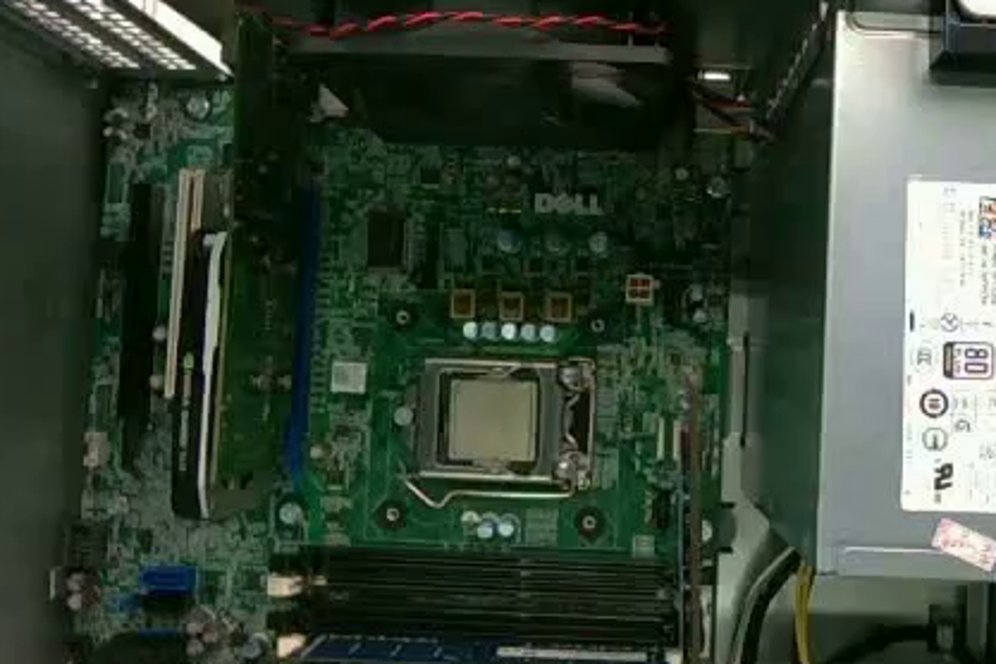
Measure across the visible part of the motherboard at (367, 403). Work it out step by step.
True size ~ 24.2 cm
Edge pixels: (91, 374), (720, 442)
Size in pixels = sqrt((720 - 91)**2 + (442 - 374)**2) = 633 px
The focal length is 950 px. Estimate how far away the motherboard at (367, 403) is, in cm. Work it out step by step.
Distance from the camera = focal length * true size / size in pixels = 950 * 24.2 / 633 = 36.3 cm
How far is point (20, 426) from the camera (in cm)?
32.6
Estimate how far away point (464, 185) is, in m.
0.366
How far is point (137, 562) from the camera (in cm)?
35.6
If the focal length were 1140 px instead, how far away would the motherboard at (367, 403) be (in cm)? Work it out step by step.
Distance from the camera = focal length * true size / size in pixels = 1140 * 24.2 / 633 = 43.6 cm
